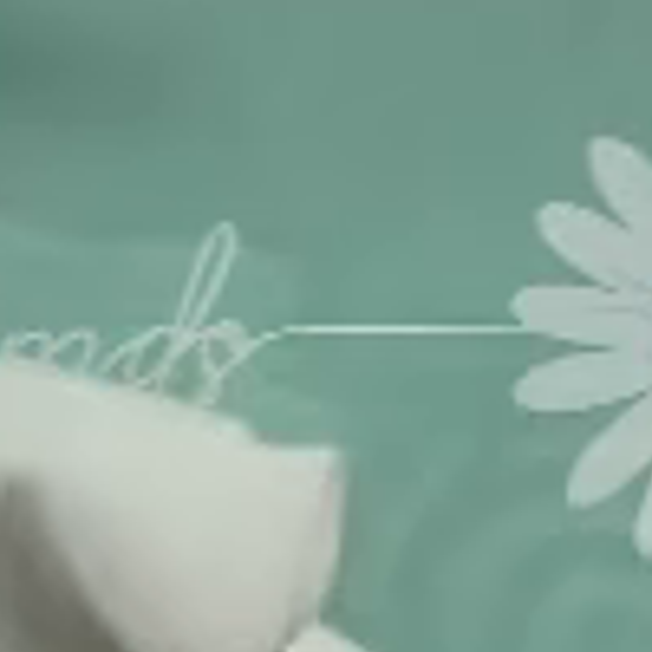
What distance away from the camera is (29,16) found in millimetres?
392

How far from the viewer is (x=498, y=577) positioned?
40.1 centimetres

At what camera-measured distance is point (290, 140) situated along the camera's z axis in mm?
394

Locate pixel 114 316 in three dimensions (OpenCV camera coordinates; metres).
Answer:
(-0.056, -0.003, 0.393)

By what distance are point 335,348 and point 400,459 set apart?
0.112 feet

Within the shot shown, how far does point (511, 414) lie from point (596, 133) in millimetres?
76

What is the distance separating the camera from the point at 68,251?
15.46 inches

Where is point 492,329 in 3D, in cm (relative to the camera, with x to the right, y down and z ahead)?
(4.3, 0.1, 39.7)

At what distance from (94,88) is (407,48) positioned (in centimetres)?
8.2

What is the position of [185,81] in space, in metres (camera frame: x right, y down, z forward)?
(-0.037, -0.064, 0.393)

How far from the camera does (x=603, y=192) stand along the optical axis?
1.303 feet

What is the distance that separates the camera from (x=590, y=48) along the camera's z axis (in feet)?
1.299

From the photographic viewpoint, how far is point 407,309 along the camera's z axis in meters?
0.396

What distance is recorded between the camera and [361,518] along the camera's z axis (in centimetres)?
39.8

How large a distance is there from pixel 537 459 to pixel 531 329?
3.5cm

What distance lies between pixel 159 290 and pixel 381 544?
0.295 feet

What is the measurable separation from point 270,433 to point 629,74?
13.1cm

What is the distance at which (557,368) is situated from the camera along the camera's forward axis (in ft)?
1.303
